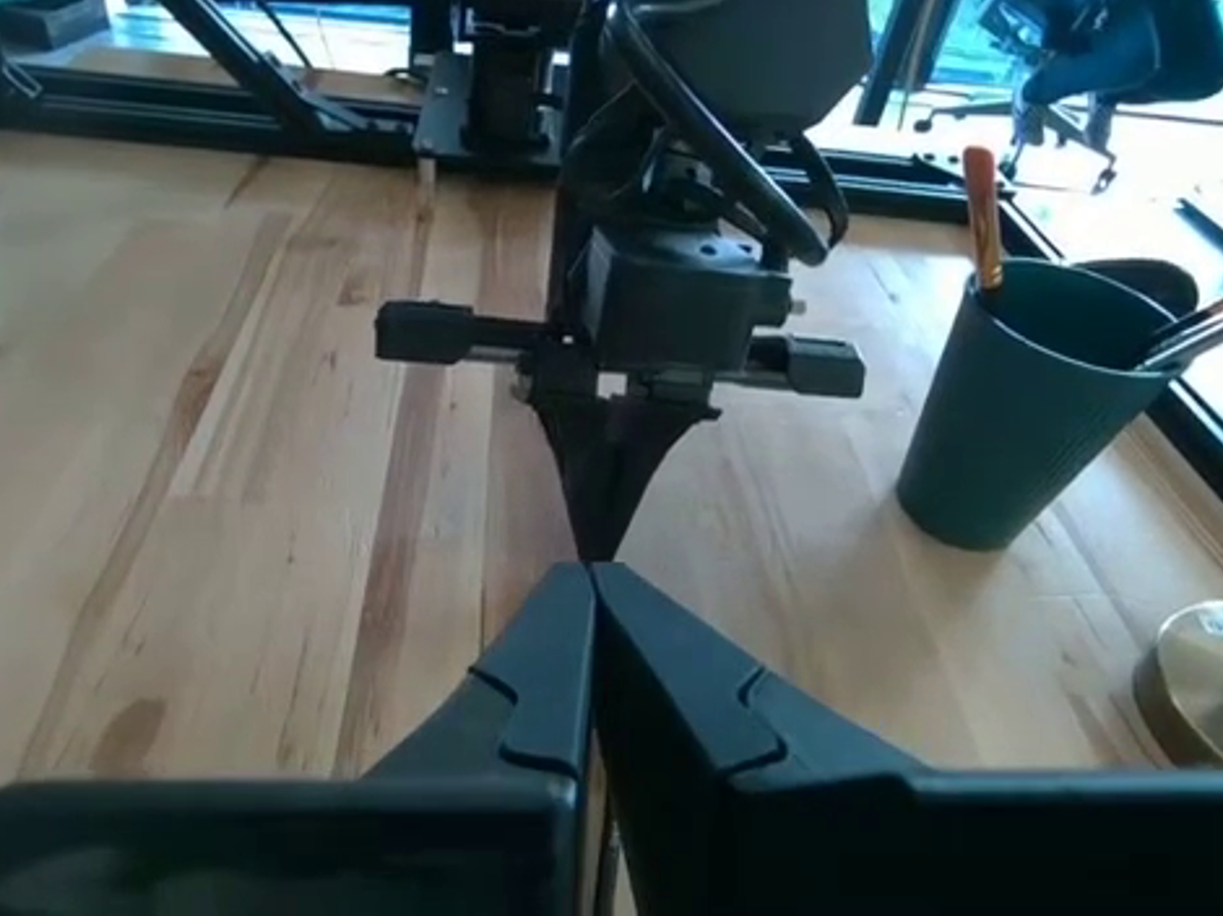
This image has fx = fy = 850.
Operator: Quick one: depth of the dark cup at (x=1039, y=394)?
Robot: 12.1 inches
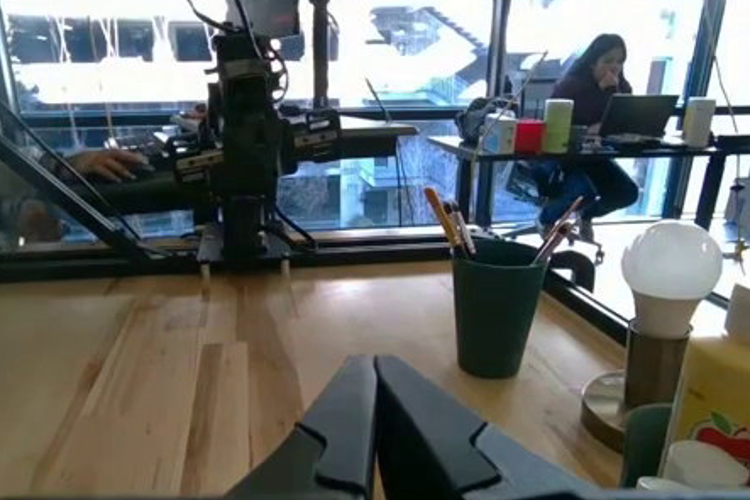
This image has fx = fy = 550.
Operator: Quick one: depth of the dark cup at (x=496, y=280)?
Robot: 17.2 inches
